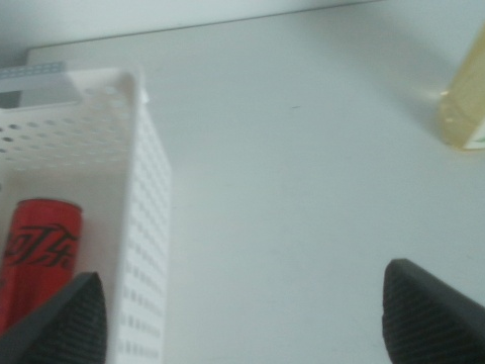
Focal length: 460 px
gripper tip distance to the dustbin at 143,202 (inches):
8.0
the red soda can at 32,264 separation from fingertips (inches):
11.1
